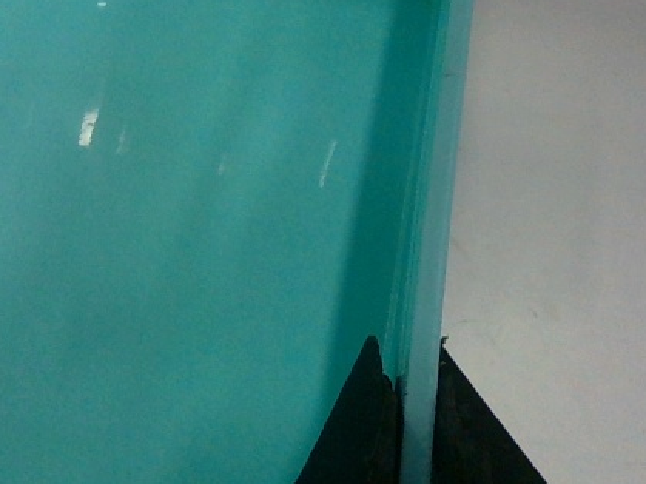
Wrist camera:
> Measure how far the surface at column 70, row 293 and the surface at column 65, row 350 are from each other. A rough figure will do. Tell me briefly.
It's about 18 millimeters.
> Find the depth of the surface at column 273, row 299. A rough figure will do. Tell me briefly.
Close to 197 millimeters.
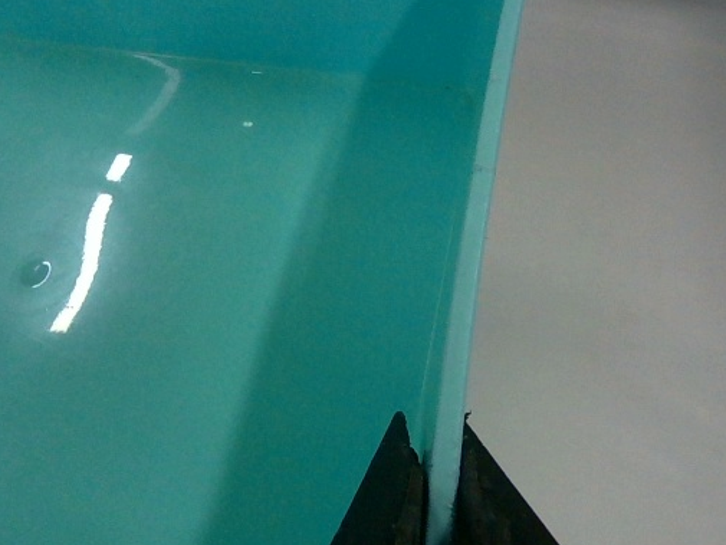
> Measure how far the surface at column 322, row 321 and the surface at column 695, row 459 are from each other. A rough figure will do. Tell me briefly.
It's about 198 millimeters.
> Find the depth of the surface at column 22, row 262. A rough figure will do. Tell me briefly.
Close to 220 millimeters.
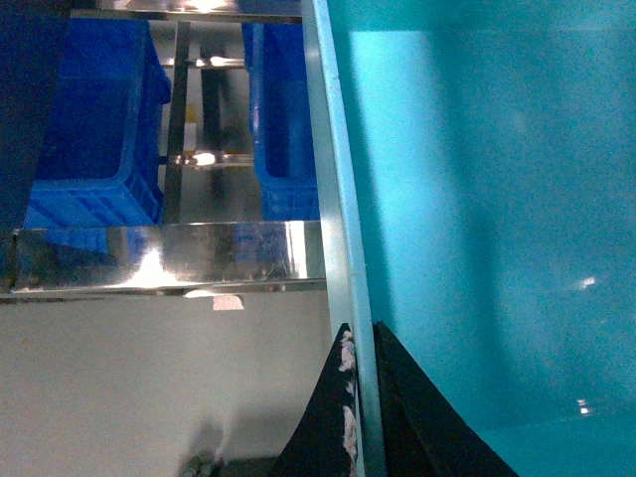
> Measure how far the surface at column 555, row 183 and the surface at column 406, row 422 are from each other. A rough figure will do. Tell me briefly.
It's about 193 millimeters.
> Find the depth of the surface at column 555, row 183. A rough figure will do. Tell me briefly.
Close to 215 millimeters.
